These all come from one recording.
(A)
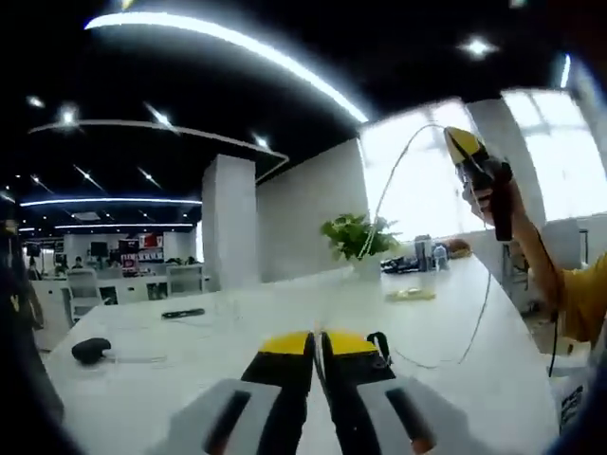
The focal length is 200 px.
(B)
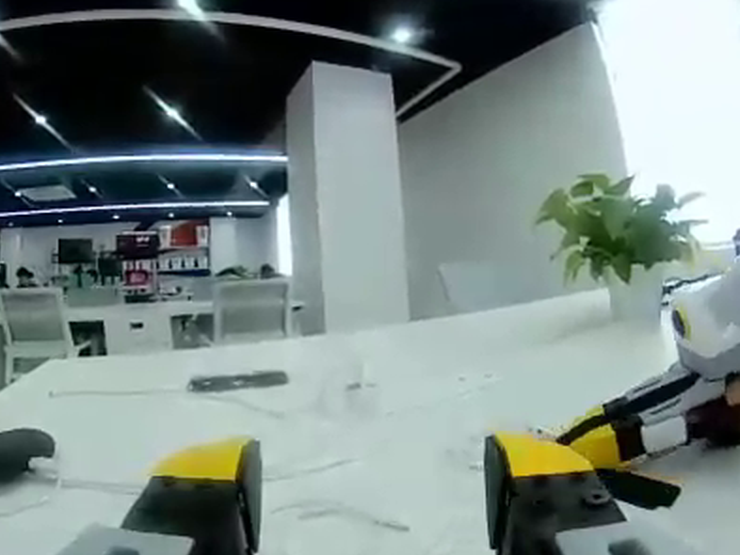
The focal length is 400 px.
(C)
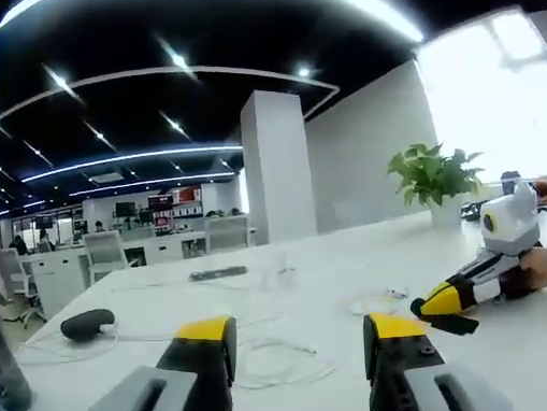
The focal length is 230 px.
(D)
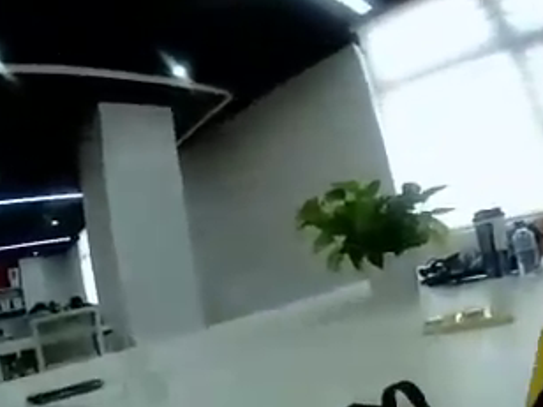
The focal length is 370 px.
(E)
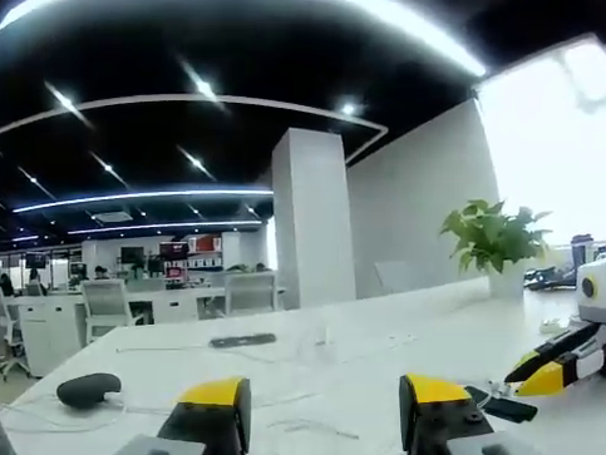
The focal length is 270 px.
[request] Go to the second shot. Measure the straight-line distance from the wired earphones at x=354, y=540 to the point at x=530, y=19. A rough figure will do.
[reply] 3.1 meters
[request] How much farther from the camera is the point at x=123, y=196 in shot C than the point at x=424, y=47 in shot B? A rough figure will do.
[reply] 1.8 meters
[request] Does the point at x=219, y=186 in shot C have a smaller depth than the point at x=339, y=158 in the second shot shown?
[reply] no
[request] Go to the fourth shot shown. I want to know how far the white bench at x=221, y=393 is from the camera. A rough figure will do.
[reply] 0.4 meters
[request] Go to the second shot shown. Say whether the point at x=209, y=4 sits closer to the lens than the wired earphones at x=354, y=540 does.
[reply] no
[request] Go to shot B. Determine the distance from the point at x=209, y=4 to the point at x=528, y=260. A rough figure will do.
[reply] 2.9 meters
